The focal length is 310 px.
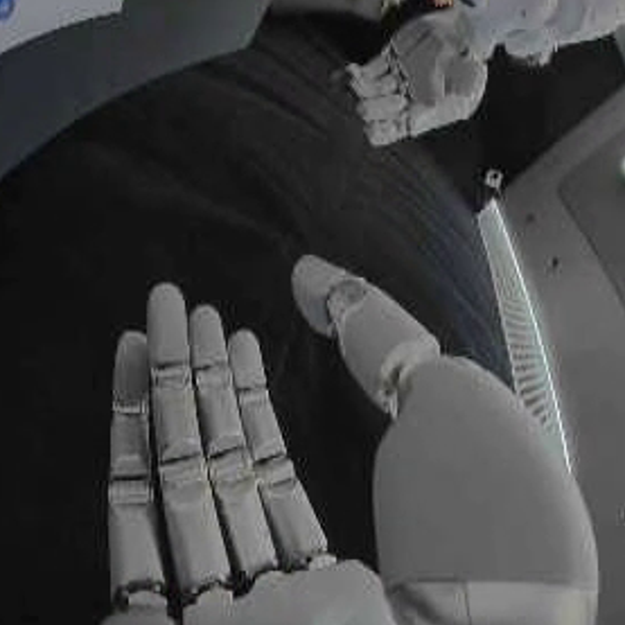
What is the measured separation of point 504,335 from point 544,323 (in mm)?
294

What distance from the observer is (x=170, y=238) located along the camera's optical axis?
674mm

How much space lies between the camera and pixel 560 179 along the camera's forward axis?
1823mm

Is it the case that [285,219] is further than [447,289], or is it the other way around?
[447,289]

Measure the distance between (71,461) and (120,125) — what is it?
0.696 m

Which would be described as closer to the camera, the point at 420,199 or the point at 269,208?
the point at 269,208

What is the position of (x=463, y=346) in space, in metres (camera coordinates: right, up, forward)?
(0.734, -0.112, 1.363)

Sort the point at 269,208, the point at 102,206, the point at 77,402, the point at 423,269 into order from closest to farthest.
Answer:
the point at 77,402 < the point at 102,206 < the point at 269,208 < the point at 423,269

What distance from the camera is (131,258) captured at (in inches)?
23.49

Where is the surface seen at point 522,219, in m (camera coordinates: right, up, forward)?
(1.676, 0.683, 2.112)

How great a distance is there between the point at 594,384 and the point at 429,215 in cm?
124.0

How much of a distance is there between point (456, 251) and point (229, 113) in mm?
1465

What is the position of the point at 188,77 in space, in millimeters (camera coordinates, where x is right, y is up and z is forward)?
(-447, 694, 966)

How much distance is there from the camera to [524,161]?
2212 mm

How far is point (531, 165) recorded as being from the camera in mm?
2168

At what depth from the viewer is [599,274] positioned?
1.353 metres

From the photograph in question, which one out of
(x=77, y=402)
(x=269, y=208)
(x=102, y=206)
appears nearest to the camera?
(x=77, y=402)

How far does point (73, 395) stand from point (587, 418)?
206.6 cm

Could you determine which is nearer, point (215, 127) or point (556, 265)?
point (215, 127)

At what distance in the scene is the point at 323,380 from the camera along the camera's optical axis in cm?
77.2

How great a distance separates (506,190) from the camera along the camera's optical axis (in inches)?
94.01

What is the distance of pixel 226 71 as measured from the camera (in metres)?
1.117

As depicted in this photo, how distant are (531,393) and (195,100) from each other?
6.743ft
